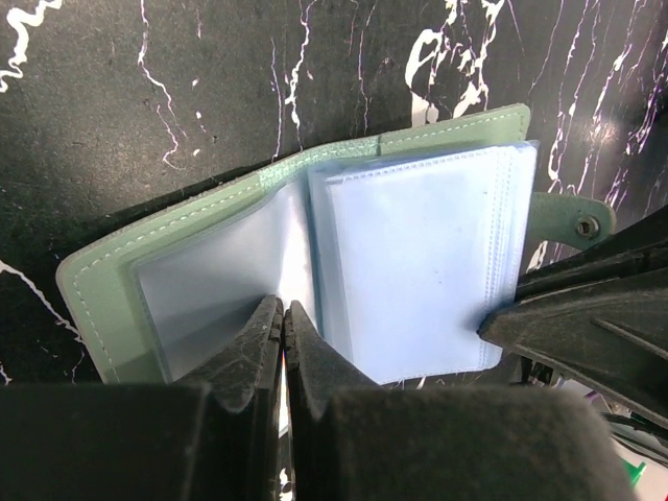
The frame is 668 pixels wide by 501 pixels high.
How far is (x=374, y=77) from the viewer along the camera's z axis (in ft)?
0.485

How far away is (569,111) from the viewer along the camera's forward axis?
0.873 ft

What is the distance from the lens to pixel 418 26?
154mm

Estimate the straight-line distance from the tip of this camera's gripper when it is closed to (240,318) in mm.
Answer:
16

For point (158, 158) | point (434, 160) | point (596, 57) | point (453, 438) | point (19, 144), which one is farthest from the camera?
point (596, 57)

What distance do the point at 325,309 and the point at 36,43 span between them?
11.6 cm

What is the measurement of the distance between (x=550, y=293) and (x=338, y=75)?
10.7 centimetres

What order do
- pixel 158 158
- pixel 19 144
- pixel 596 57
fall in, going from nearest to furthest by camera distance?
pixel 19 144
pixel 158 158
pixel 596 57

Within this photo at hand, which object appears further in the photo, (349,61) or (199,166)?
(349,61)

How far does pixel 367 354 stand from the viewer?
0.558ft

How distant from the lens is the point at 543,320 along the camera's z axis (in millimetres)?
163

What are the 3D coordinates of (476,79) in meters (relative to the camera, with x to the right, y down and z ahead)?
(0.057, -0.069, 0.190)

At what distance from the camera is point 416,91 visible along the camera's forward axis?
0.166 m

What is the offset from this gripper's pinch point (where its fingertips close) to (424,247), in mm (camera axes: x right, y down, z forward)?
(47, -20, 3)

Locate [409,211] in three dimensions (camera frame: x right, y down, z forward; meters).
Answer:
(0.023, -0.012, 0.143)

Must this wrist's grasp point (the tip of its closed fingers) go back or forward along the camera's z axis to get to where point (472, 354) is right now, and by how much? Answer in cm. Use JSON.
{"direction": "forward", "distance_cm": 2.9}

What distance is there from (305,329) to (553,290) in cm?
10.3

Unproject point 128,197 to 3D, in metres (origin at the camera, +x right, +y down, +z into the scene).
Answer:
(-0.049, -0.013, 0.104)

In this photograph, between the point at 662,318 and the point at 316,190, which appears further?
the point at 662,318

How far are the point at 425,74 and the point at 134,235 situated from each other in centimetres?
11.7

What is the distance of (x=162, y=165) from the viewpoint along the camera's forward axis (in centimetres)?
10.7

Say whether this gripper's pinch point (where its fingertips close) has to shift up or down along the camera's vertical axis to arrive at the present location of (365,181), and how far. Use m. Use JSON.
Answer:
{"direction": "up", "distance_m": 0.040}

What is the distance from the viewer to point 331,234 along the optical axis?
0.477ft

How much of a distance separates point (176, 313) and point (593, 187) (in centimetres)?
32.6

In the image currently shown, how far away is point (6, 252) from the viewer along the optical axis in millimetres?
89

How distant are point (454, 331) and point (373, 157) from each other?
0.071 meters

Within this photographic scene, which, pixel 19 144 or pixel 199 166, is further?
pixel 199 166
